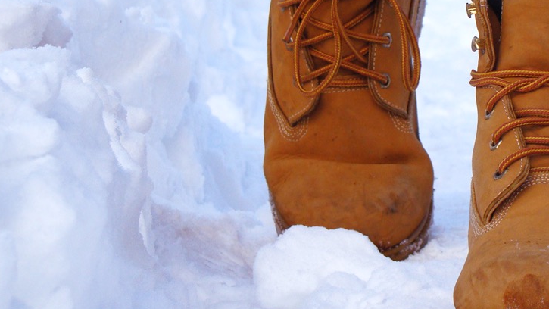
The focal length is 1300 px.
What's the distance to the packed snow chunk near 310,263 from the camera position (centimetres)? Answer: 77.1
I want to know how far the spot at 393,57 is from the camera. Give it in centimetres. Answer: 88.3
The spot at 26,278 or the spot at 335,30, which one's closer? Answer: spot at 26,278
